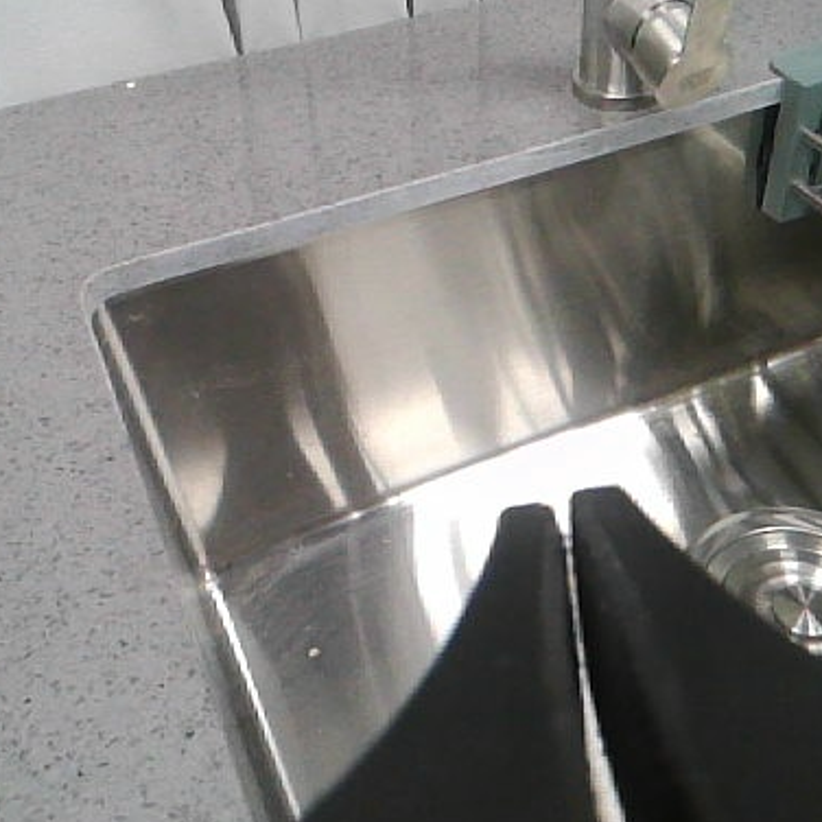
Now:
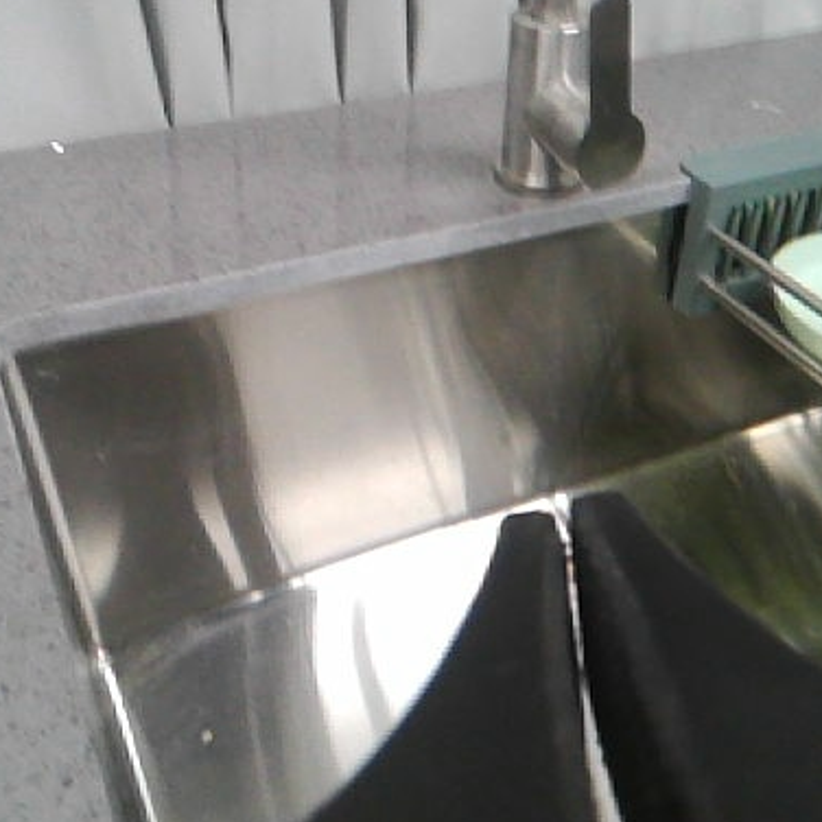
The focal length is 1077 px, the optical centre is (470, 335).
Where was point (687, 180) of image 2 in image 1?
[777, 79]
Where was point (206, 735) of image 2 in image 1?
[313, 650]
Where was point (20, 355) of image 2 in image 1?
[111, 302]
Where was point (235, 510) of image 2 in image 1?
[329, 436]
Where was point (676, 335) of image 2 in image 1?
[766, 242]
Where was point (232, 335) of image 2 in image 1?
[316, 268]
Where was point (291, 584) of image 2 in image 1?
[388, 503]
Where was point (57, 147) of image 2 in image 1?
[130, 84]
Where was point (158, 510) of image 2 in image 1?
[254, 441]
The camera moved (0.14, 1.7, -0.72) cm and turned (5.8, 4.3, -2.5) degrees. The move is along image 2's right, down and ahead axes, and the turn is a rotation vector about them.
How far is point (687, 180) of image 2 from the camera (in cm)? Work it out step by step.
In image 1: (777, 79)
Lens distortion: small
Corrected for the turn = (777, 79) rotated by (-5.8, -4.3, 2.5) degrees = (695, 207)
Disparity in y = 207 − 180 = 27 px
Pixels from centre = 207 − 335 = -128 px
Depth = (focal length × move down − pixels from centre × move ahead) / disparity = (1077 × 1.7 − (-128) × (-0.72)) / 27 = (1830.9 − 92.16) / 27 = 1738.74 / 27 = 64.4 cm
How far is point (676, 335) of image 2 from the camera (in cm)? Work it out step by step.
In image 1: (766, 242)
Lens distortion: small
Corrected for the turn = (766, 242) rotated by (-5.8, -4.3, 2.5) degrees = (681, 363)
Disparity in y = 363 − 335 = 28 px
Pixels from centre = 363 − 335 = 28 px
Depth = (focal length × move down − pixels from centre × move ahead) / disparity = (1077 × 1.7 − 28 × (-0.72)) / 28 = (1830.9 − (-20.16)) / 28 = 1851.06 / 28 = 66.1 cm
